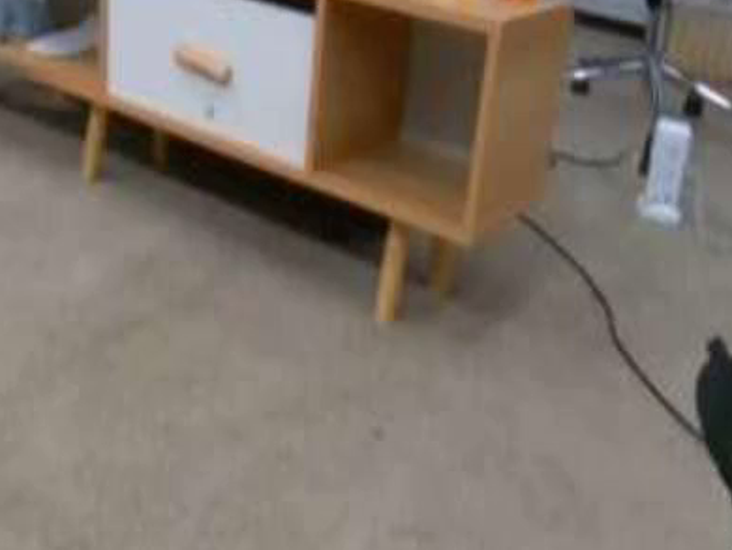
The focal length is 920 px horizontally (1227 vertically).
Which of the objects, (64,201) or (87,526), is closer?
(87,526)

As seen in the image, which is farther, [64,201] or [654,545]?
[64,201]

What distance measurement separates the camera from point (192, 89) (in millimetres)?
1581

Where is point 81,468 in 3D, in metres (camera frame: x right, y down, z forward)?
(-0.339, 0.170, 1.047)

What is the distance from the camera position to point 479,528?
1.079 m

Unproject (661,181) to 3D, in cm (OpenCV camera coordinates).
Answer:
(63.1, -14.9, 209.3)

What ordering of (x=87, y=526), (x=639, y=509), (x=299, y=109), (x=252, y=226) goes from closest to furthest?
(x=87, y=526)
(x=639, y=509)
(x=299, y=109)
(x=252, y=226)

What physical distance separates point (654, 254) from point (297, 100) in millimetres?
843

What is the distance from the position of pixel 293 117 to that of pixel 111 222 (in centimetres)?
40.7

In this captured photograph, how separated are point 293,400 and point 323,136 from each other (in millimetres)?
378

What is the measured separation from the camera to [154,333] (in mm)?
1336

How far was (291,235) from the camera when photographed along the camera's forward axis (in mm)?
1718

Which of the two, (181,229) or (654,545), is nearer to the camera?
(654,545)

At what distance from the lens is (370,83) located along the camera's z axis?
156.9 cm

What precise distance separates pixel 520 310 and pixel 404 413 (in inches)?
16.22

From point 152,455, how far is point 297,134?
0.530 m

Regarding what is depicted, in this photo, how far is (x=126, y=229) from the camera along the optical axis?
5.344 feet

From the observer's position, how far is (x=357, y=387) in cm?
130.4

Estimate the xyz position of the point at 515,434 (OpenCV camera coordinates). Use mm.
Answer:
(199, 163, 1267)

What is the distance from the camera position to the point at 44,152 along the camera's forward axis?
6.216 feet

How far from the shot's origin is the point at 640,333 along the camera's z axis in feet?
5.234

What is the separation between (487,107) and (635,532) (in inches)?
18.20

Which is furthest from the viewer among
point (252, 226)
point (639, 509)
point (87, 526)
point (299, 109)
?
point (252, 226)
